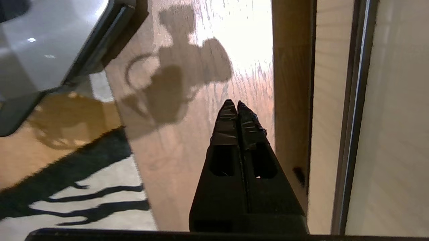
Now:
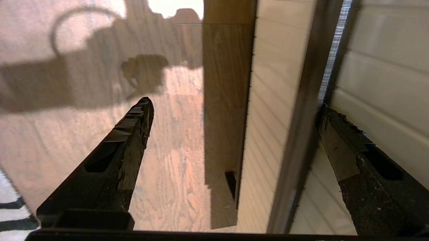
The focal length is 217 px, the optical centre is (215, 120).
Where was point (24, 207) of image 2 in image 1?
[143, 191]
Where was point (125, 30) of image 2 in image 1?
[220, 59]
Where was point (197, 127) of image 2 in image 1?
[269, 127]
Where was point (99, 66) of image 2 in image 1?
[202, 84]
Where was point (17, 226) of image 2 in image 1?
[138, 206]
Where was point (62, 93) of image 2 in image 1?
[177, 104]
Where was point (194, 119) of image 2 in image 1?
[267, 121]
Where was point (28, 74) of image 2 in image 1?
[160, 92]
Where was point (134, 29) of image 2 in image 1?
[226, 57]
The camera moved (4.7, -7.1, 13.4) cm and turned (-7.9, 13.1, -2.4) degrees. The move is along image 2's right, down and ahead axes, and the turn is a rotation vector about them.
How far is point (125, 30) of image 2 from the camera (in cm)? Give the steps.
Same point in image 1: (220, 59)
Lens distortion: small
Corrected for the turn = (220, 59) rotated by (7.9, -13.1, 2.4) degrees = (172, 23)
Parallax in x = 172 - 125 = 47 px
Pixels from centre = 172 - 215 = -43 px
Depth = (focal length × move right - pixels from centre × move ahead) / parallax = (217 × 4.7 - (-43) × 13.4) / 47 = (1019.9 - (-576.2)) / 47 = 1596.1 / 47 = 34.0 cm
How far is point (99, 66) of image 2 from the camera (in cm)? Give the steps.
Same point in image 1: (202, 84)
Lens distortion: small
Corrected for the turn = (202, 84) rotated by (7.9, -13.1, 2.4) degrees = (152, 48)
Parallax in x = 152 - 99 = 53 px
Pixels from centre = 152 - 215 = -63 px
Depth = (focal length × move right - pixels from centre × move ahead) / parallax = (217 × 4.7 - (-63) × 13.4) / 53 = (1019.9 - (-844.2)) / 53 = 1864.1 / 53 = 35.2 cm
